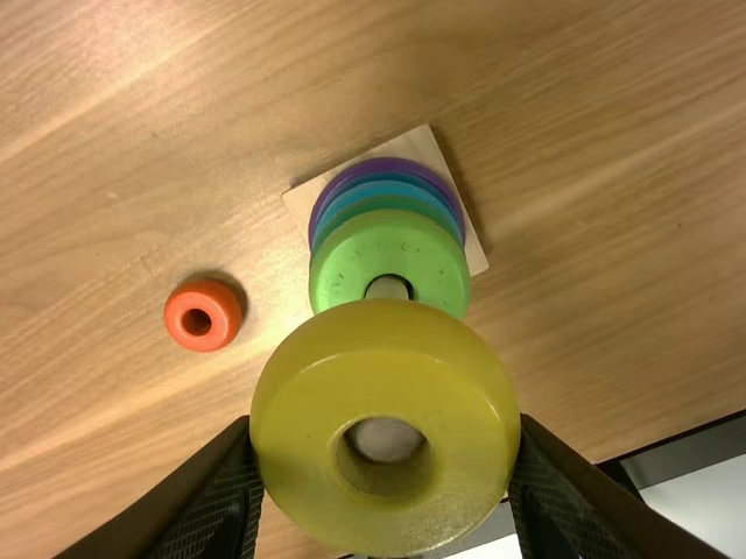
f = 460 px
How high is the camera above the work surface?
25.7 centimetres
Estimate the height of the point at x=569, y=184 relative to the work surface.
0.0 centimetres
